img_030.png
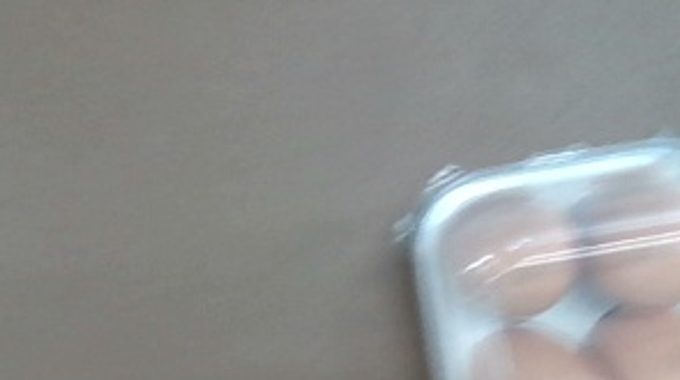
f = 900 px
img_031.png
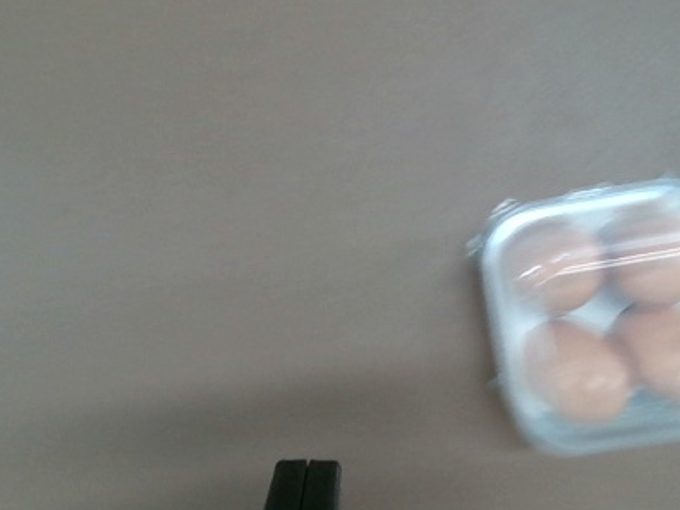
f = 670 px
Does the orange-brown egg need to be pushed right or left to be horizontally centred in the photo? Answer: Left.
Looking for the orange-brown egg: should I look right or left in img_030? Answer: Right.
